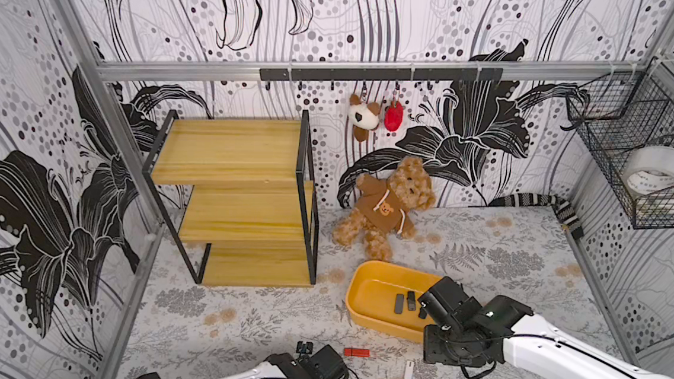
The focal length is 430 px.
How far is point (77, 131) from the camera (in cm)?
90.2
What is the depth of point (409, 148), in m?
1.12
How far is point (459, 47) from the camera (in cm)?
92.4
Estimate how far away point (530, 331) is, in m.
0.55
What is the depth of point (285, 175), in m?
0.82
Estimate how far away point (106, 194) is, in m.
1.03
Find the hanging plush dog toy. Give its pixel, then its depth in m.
(365, 117), 0.963 m
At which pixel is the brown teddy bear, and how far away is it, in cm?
(387, 207), 112.2 cm
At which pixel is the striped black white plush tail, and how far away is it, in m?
(560, 205), 1.234 m
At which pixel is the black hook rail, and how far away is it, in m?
(265, 73), 0.920 m
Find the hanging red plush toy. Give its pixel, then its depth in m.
(394, 114), 0.959 m
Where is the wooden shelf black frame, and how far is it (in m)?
(237, 196), 1.039 m
